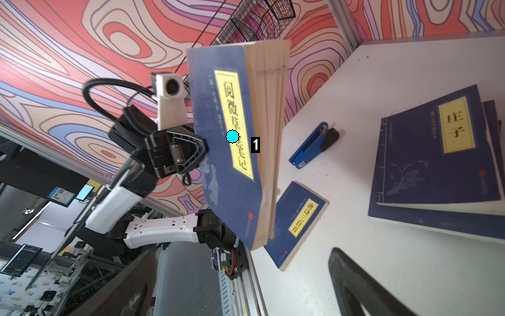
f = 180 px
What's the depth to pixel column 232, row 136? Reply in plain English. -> The distance from the camera to pixel column 232, row 136 is 175 mm.
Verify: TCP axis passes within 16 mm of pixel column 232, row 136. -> no
